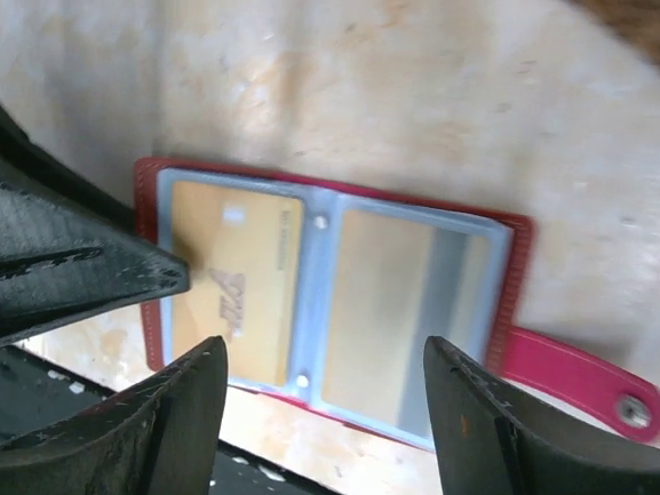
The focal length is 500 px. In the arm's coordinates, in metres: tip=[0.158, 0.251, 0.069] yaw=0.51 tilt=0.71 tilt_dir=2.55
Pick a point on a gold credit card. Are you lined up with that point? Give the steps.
Gold credit card: pixel (236, 226)
Where the gripper would land if it went straight down: (374, 299)
Error right in the picture ≈ -0.056 m
Error up in the picture ≈ 0.027 m
Picture right, in the arm's axes = (cos(yaw), sin(yaw)) = (cos(0.51), sin(0.51)) = (0.873, 0.488)
Picture up, in the arm's axes = (-sin(yaw), cos(yaw)) = (-0.488, 0.873)
Move = error right × picture right + error up × picture up = -0.056 × (0.873, 0.488) + 0.027 × (-0.488, 0.873) = (-0.062, -0.004) m
Target = tip + move = (0.158, 0.251) + (-0.062, -0.004) = (0.096, 0.247) m
Distance to move = √((-0.062)² + (-0.004)²) = 0.062 m
Lined up (within 0.02 m)? 0.062 ≥ 0.02, so no
